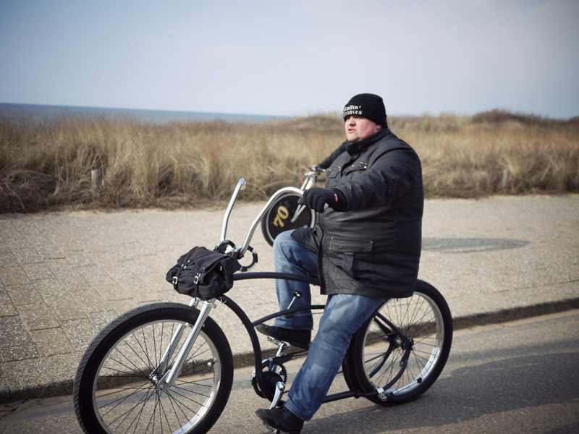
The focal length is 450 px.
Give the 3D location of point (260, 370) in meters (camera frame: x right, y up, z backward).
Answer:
(-0.16, -0.84, -2.48)

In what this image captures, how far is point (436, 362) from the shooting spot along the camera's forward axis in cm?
304

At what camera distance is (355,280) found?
7.94ft

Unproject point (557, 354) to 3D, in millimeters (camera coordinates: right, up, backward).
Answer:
(2218, -1141, -3764)

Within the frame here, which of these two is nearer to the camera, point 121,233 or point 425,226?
point 121,233

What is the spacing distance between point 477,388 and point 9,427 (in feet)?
9.72

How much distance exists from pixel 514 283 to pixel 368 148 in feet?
11.8

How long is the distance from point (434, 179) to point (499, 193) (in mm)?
1813

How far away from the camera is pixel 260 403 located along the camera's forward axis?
2951 millimetres

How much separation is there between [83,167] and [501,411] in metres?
7.93

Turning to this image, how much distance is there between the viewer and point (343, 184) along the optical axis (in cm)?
226

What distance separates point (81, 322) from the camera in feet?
11.9

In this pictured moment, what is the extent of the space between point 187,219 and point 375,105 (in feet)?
18.0

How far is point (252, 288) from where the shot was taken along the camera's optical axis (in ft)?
15.6

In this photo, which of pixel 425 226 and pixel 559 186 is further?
pixel 559 186

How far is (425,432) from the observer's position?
2.67 meters

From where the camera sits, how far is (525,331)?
4238mm

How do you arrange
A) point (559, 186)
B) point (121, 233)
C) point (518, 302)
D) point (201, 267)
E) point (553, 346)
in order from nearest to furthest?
point (201, 267), point (553, 346), point (518, 302), point (121, 233), point (559, 186)

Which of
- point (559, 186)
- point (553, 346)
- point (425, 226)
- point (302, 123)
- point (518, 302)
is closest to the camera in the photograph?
point (553, 346)

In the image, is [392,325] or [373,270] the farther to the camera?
[392,325]

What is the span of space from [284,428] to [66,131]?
28.0 ft

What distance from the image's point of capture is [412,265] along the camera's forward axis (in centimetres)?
250

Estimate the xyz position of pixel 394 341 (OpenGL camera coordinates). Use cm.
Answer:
(68, -81, -296)
